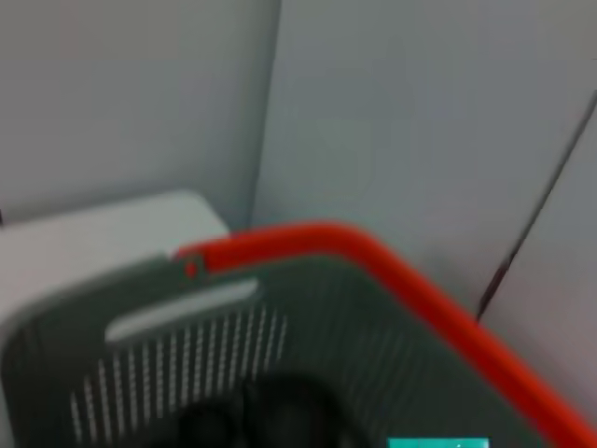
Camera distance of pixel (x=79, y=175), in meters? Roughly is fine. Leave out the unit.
0.63

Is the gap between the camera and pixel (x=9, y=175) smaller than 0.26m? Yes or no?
No.

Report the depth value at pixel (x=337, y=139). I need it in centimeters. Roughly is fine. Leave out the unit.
57

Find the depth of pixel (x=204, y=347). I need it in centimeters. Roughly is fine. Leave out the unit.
43

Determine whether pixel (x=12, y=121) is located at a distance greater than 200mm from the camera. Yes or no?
Yes.

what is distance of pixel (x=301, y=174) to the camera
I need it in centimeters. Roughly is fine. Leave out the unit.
65

